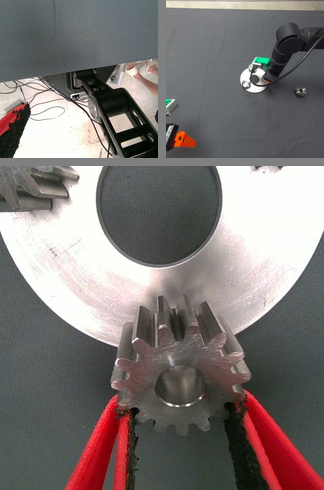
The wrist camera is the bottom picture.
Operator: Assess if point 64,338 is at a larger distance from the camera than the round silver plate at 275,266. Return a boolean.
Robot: True
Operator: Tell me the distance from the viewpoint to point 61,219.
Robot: 10 centimeters.
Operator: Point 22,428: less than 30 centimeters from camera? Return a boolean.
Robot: True
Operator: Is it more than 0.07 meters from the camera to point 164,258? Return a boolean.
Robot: True
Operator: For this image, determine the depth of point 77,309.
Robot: 12 centimeters.
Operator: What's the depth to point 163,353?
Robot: 7 centimeters.
